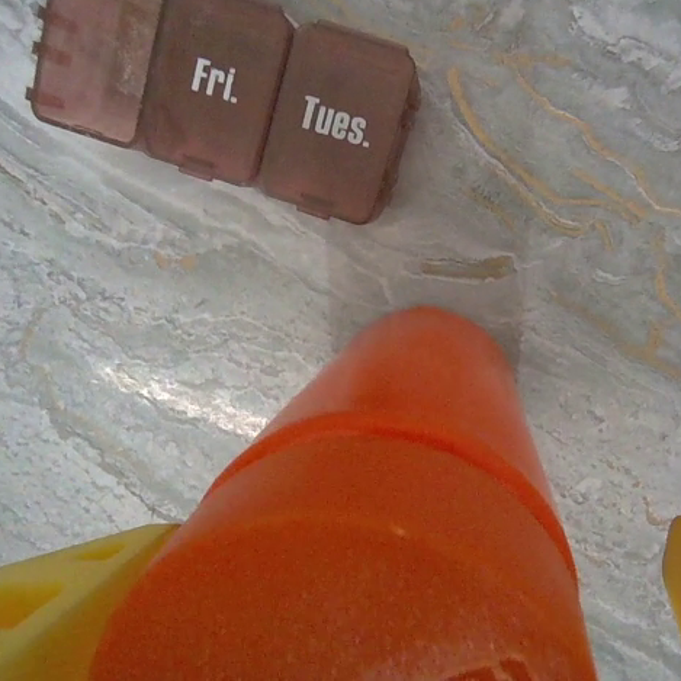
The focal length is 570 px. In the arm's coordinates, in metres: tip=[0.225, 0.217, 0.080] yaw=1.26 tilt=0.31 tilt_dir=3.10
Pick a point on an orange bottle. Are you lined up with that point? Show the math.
Orange bottle: pixel (407, 420)
Where the gripper would land: (448, 425)
Error right in the picture: about -0.001 m
Error up in the picture: about 0.027 m
Picture right, in the arm's axes = (cos(yaw), sin(yaw)) = (cos(1.26), sin(1.26)) = (0.306, 0.952)
Picture up, in the arm's axes = (-sin(yaw), cos(yaw)) = (-0.952, 0.306)
Move = error right * picture right + error up * picture up = -0.001 * (0.306, 0.952) + 0.027 * (-0.952, 0.306) = (-0.026, 0.007) m
New position = tip + move = (0.225, 0.217) + (-0.026, 0.007) = (0.199, 0.224) m
Distance to move = sqrt((-0.026)^2 + 0.007^2) = 0.027 m
Lined up (within 0.02 m)? 0.027 >= 0.02, so no
